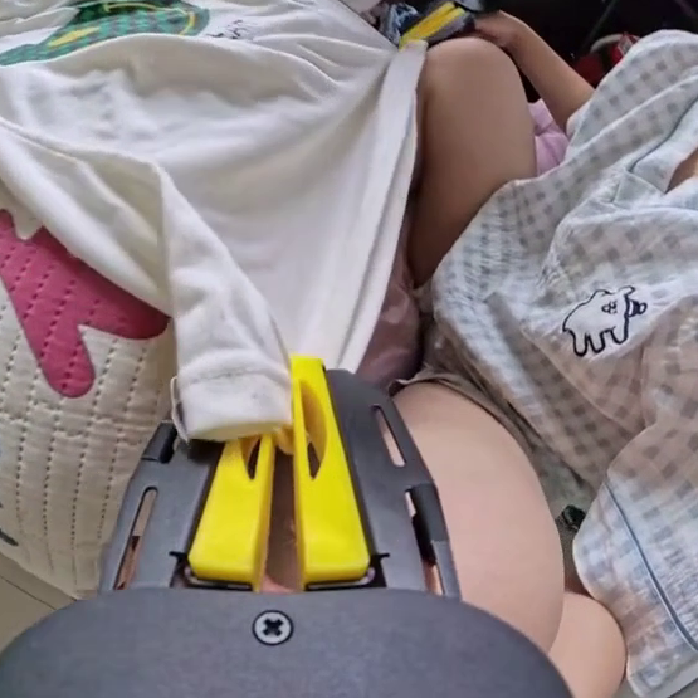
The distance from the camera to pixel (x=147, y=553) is 5 centimetres.
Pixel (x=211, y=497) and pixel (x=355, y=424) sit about 4 centimetres from each other.
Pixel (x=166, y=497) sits 7 centimetres from the camera.
